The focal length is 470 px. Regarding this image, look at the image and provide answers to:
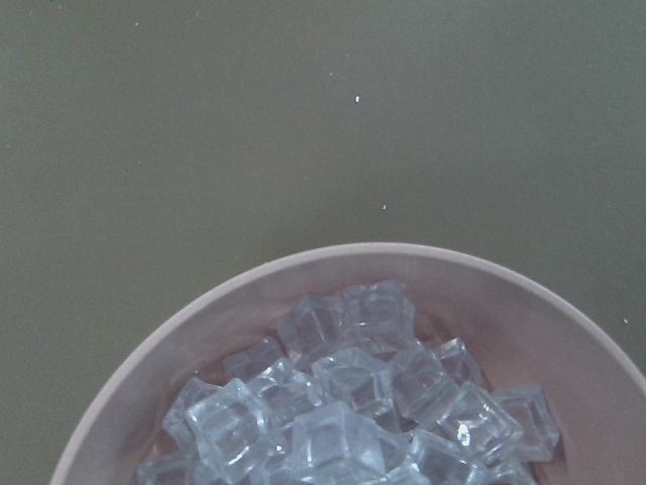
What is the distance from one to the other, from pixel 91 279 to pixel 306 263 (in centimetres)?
14.2

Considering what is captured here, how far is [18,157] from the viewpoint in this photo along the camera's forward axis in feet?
0.784

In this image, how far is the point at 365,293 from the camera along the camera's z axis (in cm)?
18.0

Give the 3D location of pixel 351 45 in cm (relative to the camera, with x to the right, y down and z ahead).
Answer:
(1.6, -11.0, 25.9)

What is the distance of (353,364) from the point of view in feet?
0.587

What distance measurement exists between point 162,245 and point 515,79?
21.2 centimetres

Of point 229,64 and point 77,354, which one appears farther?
point 229,64

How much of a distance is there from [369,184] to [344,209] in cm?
1.9

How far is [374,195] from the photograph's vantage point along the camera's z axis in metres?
0.249

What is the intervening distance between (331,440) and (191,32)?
0.715 feet

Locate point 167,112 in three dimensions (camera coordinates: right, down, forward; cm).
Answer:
(-8.2, -7.0, 24.7)

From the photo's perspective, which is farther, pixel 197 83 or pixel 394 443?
pixel 197 83

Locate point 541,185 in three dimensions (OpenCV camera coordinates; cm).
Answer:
(11.9, -3.3, 25.6)

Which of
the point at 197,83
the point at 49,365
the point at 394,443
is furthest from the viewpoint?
the point at 197,83

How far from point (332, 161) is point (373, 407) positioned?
130mm

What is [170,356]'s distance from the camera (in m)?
0.155

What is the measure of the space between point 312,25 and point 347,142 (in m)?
0.069

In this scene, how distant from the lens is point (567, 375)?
169 millimetres

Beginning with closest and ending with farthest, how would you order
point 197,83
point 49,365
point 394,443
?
point 394,443, point 49,365, point 197,83

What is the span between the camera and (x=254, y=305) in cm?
17.3

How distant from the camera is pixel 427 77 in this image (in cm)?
25.9

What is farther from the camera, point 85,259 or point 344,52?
point 344,52

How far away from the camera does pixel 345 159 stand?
250 mm
